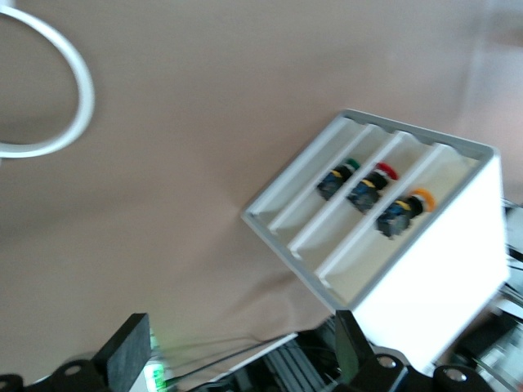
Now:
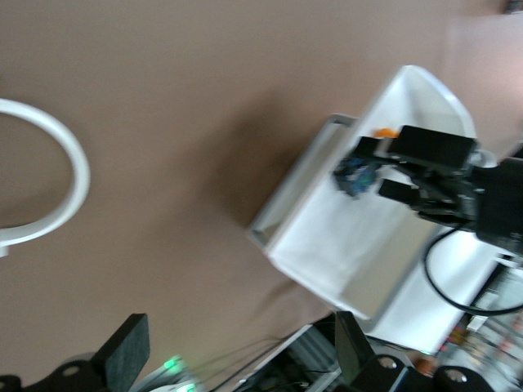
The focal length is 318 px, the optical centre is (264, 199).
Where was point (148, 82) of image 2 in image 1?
[166, 31]
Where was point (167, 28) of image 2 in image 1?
out of view
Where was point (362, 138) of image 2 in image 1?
moved
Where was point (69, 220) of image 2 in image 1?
[66, 150]
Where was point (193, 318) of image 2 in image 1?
[173, 292]
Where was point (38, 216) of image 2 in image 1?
[37, 138]
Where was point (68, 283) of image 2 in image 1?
[53, 217]
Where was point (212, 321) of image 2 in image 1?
[192, 300]
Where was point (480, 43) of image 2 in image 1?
[507, 73]
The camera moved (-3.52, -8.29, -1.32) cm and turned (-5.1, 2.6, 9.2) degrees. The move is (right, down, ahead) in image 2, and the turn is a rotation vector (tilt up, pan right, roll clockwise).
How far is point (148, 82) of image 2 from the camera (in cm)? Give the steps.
In image 1: (166, 31)
Lens distortion: small
With the camera's turn undone = (166, 31) rotated by (5.1, -2.6, -9.2) degrees = (115, 10)
Disparity in y = 10 - 82 = -72 px
Pixels from centre = 10 - 199 = -189 px
Depth = (focal length * move down - pixels from centre * move ahead) / disparity = (318 * (-8.29) - (-189) * (-1.32)) / (-72) = (-2636.22 - 249.48) / (-72) = -2885.7 / (-72) = 40.1 cm
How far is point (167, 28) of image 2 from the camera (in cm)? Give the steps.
In image 1: out of view, so can't triangulate
Estimated depth ~ 38.0 cm
